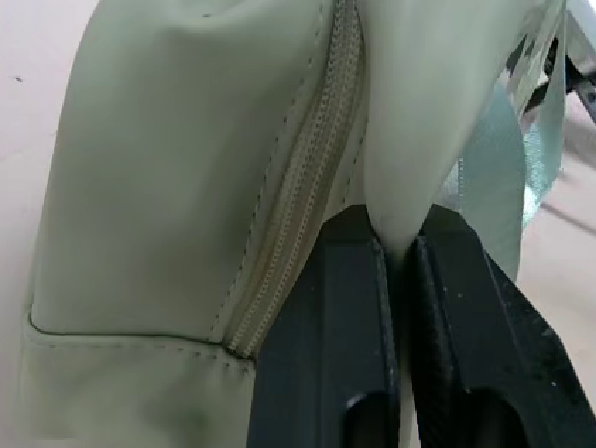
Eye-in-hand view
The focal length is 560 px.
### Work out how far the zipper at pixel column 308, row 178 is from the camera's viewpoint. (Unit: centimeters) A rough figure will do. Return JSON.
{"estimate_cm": 10}

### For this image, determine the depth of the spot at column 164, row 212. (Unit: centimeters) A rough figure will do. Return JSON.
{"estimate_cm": 11}

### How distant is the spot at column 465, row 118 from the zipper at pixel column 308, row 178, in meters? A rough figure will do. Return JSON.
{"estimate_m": 0.03}

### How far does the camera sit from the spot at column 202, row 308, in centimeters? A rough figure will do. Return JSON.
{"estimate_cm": 11}

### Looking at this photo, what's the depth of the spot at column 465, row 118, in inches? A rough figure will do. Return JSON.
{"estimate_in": 3}

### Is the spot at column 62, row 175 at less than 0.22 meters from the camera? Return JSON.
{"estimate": true}

